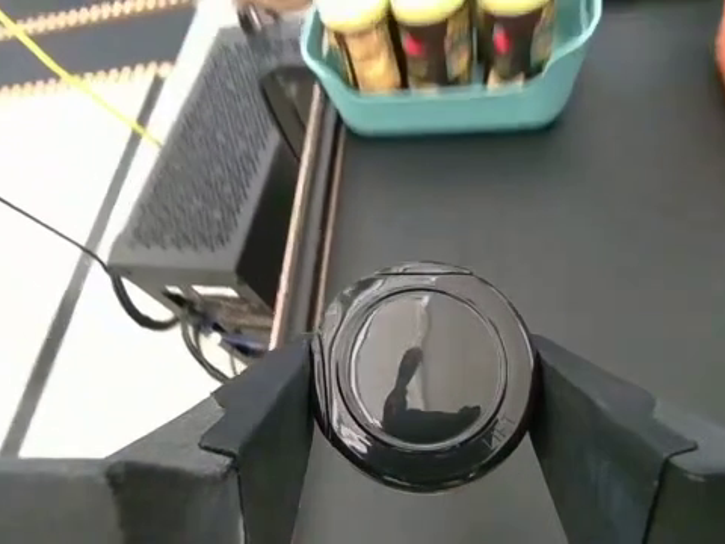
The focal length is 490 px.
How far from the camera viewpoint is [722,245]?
0.293 metres

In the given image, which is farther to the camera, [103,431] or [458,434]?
[103,431]

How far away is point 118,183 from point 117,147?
194 mm

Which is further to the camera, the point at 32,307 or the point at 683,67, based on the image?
the point at 32,307

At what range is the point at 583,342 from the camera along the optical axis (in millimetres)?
286

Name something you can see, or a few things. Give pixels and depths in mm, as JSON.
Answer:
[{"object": "dark-lidded jar", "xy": [417, 375], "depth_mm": 94}]

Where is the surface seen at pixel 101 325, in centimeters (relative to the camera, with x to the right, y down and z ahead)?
(-79.7, 16.4, 151.4)

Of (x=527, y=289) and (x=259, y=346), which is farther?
(x=259, y=346)

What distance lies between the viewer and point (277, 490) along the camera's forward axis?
0.255 feet

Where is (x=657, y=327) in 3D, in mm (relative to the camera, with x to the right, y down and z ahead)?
(173, 32, 280)

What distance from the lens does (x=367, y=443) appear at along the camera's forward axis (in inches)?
3.60

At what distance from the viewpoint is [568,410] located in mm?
83

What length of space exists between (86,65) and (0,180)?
645 mm

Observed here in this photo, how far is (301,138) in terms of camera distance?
0.454m

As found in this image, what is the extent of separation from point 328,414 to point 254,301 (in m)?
0.732

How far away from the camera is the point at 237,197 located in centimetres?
79.3

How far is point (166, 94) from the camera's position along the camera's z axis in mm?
1968

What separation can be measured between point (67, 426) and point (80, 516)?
161.1cm
